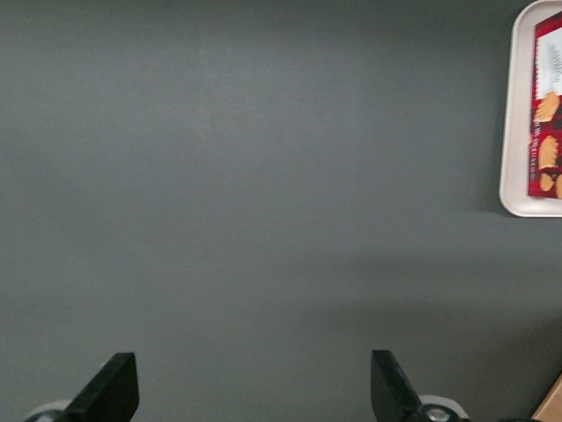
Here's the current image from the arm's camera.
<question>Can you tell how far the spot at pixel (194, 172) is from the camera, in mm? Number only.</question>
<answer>563</answer>
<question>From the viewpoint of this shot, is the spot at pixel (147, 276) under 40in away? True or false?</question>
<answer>true</answer>
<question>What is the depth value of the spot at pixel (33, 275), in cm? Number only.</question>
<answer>60.6</answer>
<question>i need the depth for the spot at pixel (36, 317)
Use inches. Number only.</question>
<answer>24.2</answer>
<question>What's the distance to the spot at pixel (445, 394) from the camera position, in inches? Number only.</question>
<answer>22.6</answer>
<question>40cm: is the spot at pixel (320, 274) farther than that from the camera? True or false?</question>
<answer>true</answer>
